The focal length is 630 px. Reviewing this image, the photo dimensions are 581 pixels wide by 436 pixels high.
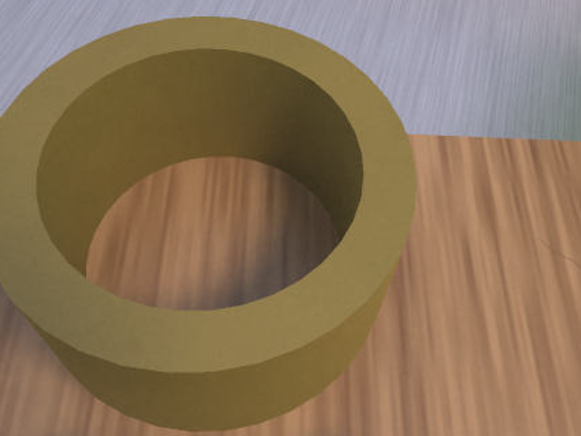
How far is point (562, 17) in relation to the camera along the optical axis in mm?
260

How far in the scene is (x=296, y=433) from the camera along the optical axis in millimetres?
165

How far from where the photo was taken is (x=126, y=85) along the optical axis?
171mm

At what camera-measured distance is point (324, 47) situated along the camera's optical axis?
6.78 inches

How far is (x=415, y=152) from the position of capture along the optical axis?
0.215 m

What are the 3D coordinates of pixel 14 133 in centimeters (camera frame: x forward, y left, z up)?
(15.2, 6.5, 2.0)

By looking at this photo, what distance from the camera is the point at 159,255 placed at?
19.1 cm

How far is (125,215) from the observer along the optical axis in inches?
7.78

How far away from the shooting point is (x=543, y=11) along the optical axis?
0.261m

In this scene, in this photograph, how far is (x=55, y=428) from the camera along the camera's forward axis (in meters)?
0.164
